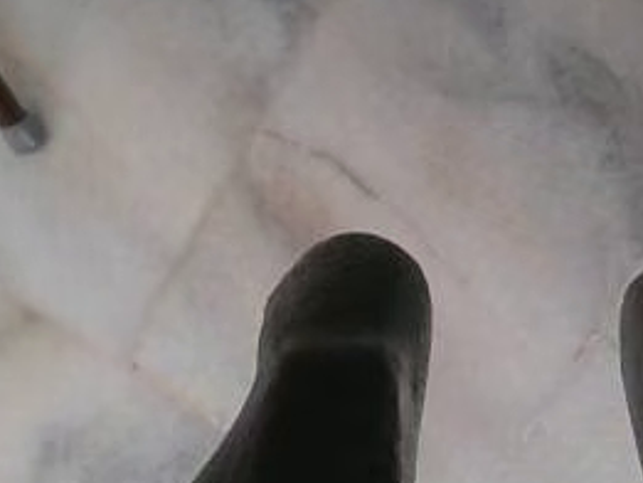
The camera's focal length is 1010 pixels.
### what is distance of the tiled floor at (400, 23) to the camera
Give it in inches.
Somewhere near 28.2 inches.

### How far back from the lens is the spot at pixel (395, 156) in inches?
Around 28.0 inches.

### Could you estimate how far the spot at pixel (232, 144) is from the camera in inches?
29.2 inches, roughly.

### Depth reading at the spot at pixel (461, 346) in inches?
I'd estimate 26.9 inches.

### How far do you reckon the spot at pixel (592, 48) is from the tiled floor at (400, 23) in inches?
Just about 5.4 inches.

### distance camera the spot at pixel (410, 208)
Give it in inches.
27.6 inches.

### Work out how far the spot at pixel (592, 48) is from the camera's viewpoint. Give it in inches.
Approximately 26.7 inches.

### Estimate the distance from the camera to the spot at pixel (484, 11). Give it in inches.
About 27.5 inches from the camera.

